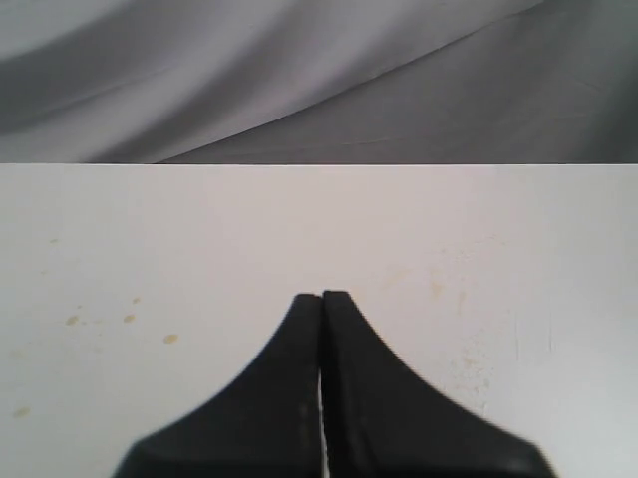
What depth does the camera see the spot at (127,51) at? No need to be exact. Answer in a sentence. I'd estimate 42 inches.
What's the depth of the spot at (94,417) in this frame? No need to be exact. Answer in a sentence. I'd estimate 13 inches.
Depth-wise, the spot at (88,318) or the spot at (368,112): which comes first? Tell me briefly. Closer: the spot at (88,318)
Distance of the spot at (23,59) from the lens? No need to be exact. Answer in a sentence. The depth is 42 inches.
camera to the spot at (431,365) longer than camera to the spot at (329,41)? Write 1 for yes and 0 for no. 0
